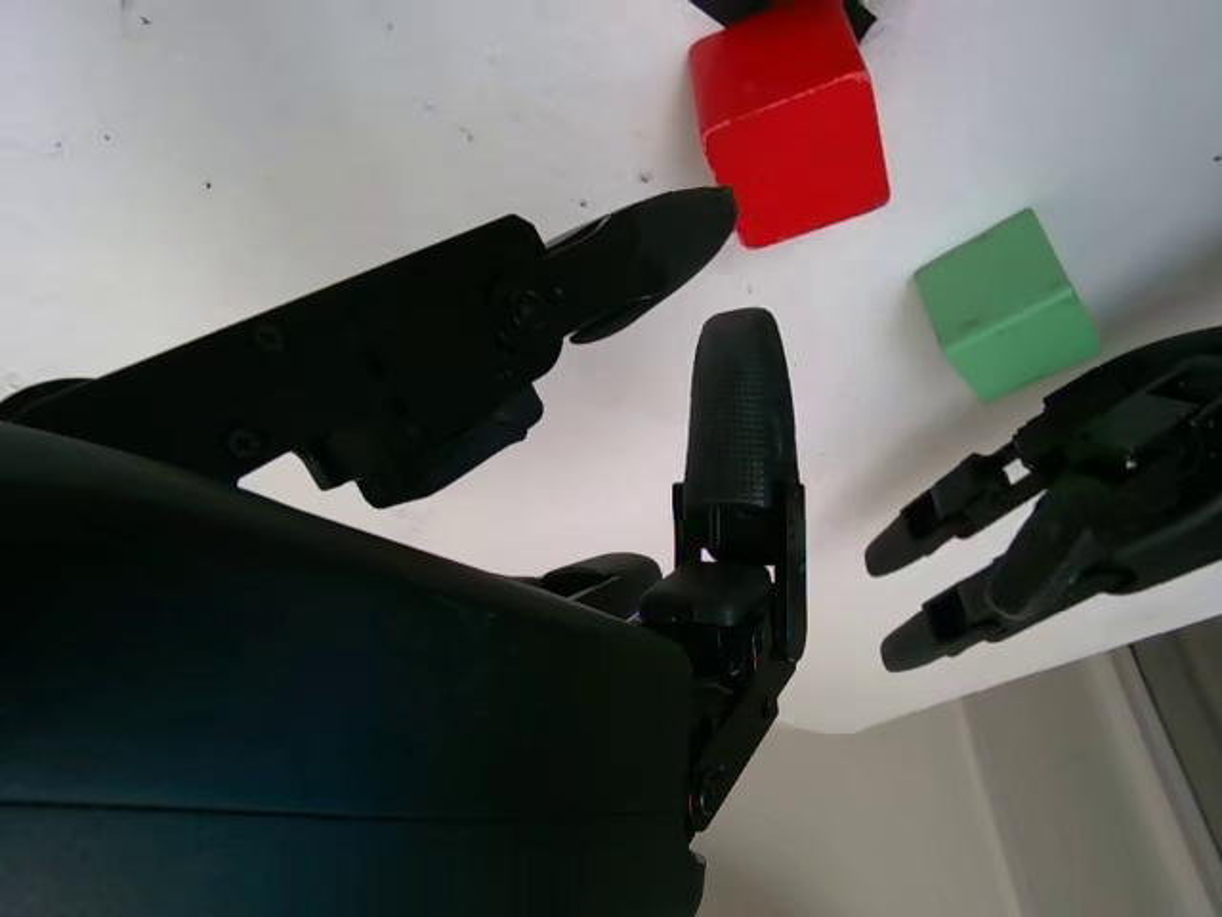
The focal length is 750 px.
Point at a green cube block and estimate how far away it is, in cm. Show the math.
Pixel: (1012, 323)
Endpoints: (968, 242), (1039, 377)
Size in the image = sqrt((1039 - 968)**2 + (377 - 242)**2) = 153 px
True size ~ 6.0 cm
Depth = focal length * true size / size in the image = 750 * 6.0 / 153 = 29.4 cm
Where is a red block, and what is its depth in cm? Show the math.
Pixel: (787, 115)
Endpoints: (704, 149), (871, 93)
Size in the image = sqrt((871 - 704)**2 + (149 - 93)**2) = 176 px
True size ~ 4.5 cm
Depth = focal length * true size / size in the image = 750 * 4.5 / 176 = 19.2 cm
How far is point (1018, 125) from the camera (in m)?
0.258
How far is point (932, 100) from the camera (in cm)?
25.0
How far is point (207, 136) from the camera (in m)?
0.258
